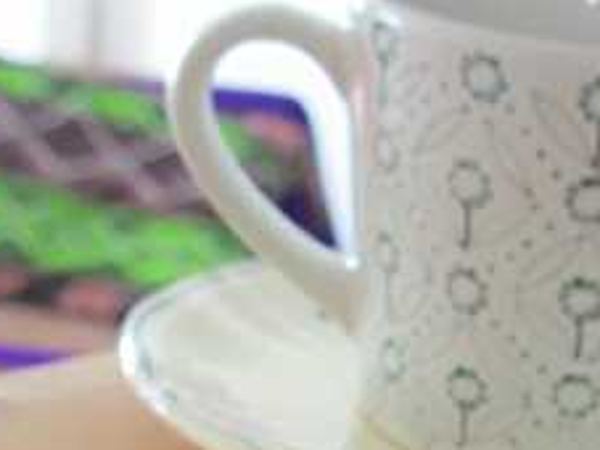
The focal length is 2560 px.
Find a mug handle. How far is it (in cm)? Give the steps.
Position in the image: (225, 170)
Edge pixels: (233, 14), (350, 329)
Apparent size = sqrt((350 - 233)**2 + (329 - 14)**2) = 336 px
Real size ~ 6.1 cm
Distance = focal length * real size / apparent size = 2560 * 6.1 / 336 = 46.5 cm
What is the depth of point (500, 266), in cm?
42.5
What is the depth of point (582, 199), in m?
0.415
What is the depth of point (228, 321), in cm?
50.0
